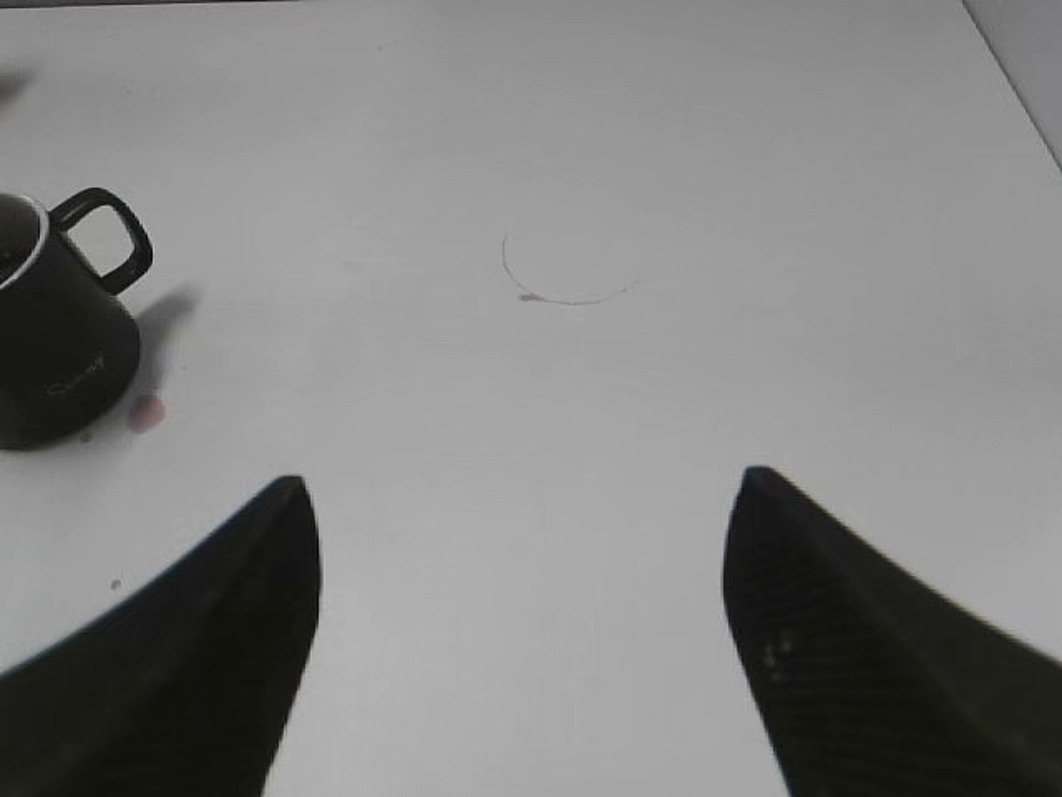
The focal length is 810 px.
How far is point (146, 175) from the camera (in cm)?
50.6
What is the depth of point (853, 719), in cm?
8.2
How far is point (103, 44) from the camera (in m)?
0.604
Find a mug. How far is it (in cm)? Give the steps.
Pixel: (58, 339)
Endpoints: (76, 193), (76, 434)
Apparent size = 434 − 193 = 241 px
Real size ≈ 11.2 cm
Distance from the camera = focal length × real size / apparent size = 810 × 11.2 / 241 = 37.6 cm
